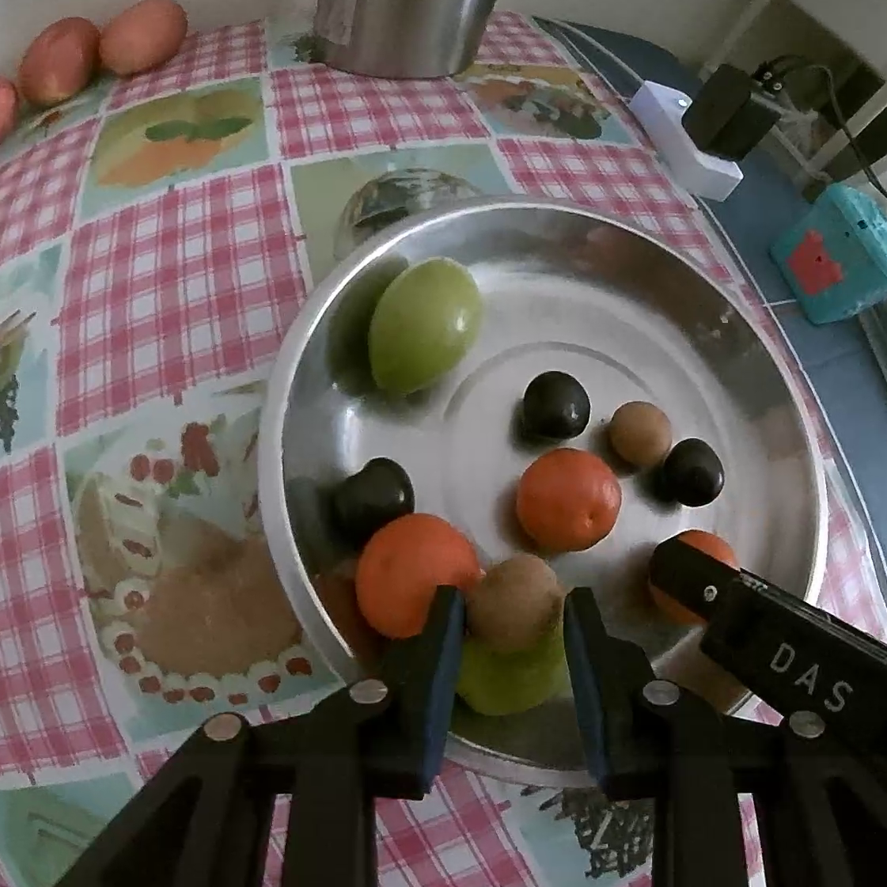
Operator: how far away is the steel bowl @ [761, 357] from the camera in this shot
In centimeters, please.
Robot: About 21.4 centimeters
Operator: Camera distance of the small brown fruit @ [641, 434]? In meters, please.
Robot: About 0.188 meters
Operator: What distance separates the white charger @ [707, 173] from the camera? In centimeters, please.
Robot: About 27.3 centimeters
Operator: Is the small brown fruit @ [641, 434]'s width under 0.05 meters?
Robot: Yes
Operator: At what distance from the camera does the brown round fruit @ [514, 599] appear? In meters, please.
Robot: About 0.120 meters
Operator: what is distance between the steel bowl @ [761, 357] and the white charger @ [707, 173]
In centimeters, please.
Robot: About 16.4 centimeters
